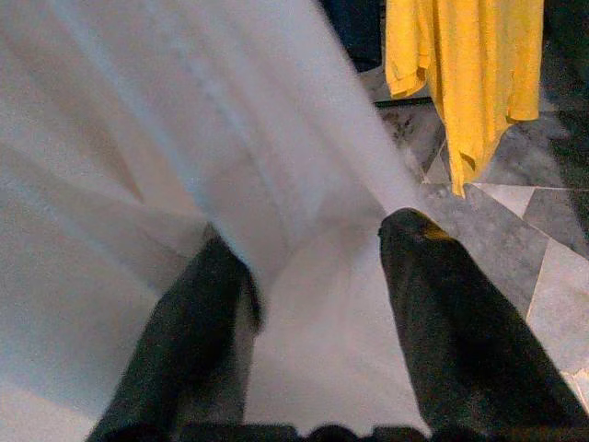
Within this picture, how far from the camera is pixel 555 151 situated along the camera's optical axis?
2.966 ft

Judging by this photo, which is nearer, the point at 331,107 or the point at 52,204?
the point at 52,204

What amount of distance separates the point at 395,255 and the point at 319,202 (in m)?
0.021

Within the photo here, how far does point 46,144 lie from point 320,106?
0.192 ft

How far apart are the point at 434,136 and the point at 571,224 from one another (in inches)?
15.64

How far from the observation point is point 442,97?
637mm

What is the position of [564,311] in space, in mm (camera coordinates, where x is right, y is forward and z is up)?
(489, 683, -170)

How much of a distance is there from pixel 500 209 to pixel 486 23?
416mm

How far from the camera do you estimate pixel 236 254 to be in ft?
0.226

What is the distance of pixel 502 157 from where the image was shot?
93.1cm

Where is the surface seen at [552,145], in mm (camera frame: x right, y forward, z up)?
(629, 917, 180)

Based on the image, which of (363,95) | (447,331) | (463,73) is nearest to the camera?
(447,331)

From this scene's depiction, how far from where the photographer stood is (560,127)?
3.097ft

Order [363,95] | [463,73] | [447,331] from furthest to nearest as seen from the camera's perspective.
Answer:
[463,73] > [363,95] > [447,331]

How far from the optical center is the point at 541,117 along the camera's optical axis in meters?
0.984

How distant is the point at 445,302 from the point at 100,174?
6.7 centimetres

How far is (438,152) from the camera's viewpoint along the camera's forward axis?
0.995m

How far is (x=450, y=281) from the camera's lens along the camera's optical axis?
6.5 centimetres

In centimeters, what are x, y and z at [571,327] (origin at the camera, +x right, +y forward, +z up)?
(48.9, 66.6, -19.3)

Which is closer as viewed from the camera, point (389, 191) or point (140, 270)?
point (140, 270)

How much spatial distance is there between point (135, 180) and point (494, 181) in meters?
0.963

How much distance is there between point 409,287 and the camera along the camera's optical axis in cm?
7.4

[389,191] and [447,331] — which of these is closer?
[447,331]
